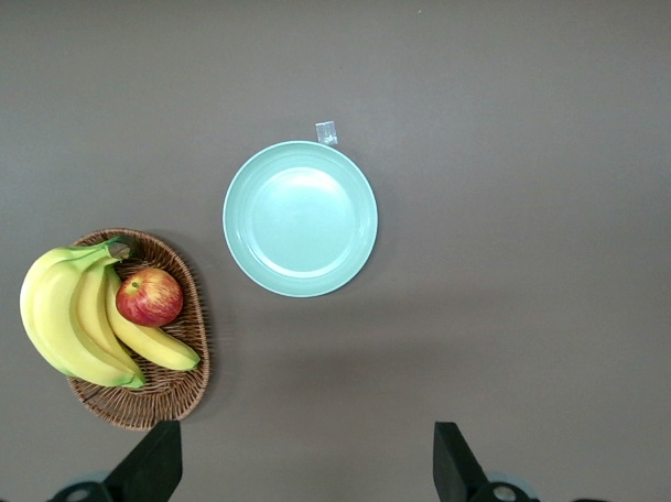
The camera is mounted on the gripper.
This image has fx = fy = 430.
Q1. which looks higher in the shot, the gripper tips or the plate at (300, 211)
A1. The plate at (300, 211) is higher in the shot.

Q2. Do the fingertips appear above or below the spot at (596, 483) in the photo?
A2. In the photo, the fingertips are above the spot at (596, 483).

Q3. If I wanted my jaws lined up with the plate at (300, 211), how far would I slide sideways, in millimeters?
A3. 37 mm to the left to line up with the plate at (300, 211).

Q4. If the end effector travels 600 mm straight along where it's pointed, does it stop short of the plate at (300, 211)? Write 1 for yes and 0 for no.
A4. 0

